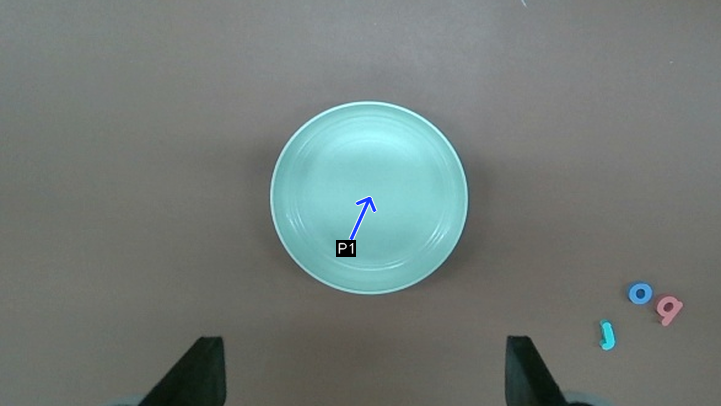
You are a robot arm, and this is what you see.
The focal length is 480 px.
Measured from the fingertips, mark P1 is 33.7 cm away.
